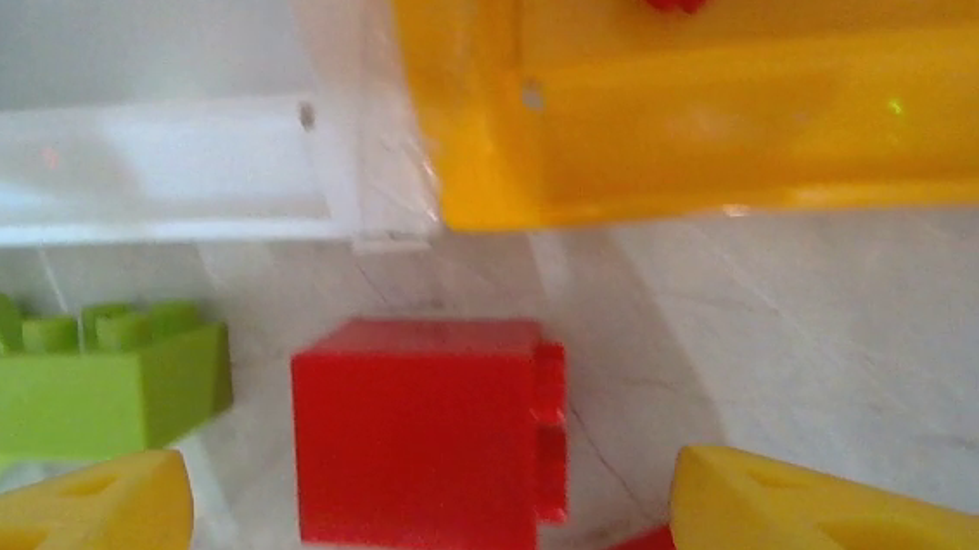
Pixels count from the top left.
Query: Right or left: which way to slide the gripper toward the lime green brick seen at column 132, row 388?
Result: For the lime green brick seen at column 132, row 388, it's left.
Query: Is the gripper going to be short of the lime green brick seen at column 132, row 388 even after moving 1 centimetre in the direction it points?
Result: yes
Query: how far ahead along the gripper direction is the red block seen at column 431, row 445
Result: That'd be 11 millimetres.
